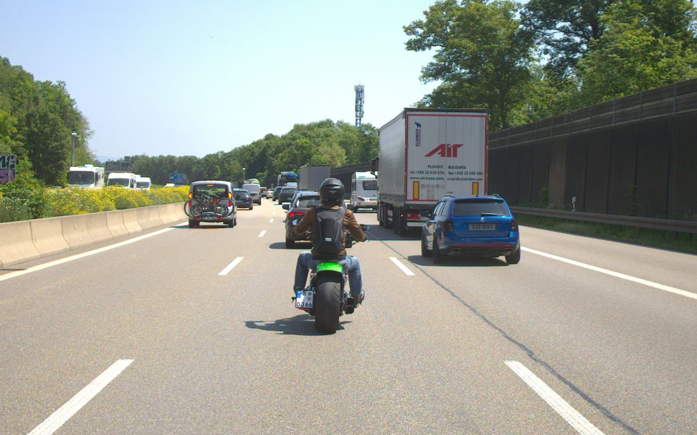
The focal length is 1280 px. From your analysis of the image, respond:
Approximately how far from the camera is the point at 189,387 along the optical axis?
9.95 meters

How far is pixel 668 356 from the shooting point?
39.3ft

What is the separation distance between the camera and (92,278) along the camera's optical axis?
21620 mm

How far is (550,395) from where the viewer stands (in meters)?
9.69

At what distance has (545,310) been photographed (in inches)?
654

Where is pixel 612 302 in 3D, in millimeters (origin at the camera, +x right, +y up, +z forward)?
(3644, -1164, 17686)

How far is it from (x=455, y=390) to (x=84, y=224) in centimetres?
2392

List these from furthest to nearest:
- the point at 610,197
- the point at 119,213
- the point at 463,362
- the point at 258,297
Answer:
the point at 610,197, the point at 119,213, the point at 258,297, the point at 463,362

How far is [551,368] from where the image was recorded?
11.1 metres

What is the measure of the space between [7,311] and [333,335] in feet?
16.7

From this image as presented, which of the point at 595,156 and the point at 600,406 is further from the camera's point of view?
the point at 595,156

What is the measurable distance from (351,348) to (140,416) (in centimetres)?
402

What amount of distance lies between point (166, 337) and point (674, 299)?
8200mm

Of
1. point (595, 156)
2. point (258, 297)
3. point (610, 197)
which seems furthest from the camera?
point (595, 156)

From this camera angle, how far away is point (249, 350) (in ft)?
40.0

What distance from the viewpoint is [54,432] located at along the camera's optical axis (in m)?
8.01

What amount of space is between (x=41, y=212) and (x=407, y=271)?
33.4 feet

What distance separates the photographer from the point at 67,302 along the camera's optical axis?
17.2 m

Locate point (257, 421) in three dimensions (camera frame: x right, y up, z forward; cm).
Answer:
(-59, -133, 839)

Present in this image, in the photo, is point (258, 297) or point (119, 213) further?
point (119, 213)

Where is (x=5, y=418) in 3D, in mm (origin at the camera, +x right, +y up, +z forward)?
(-2284, -1333, 8528)

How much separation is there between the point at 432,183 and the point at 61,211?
13926mm

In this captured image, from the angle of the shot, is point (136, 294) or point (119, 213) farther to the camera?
point (119, 213)
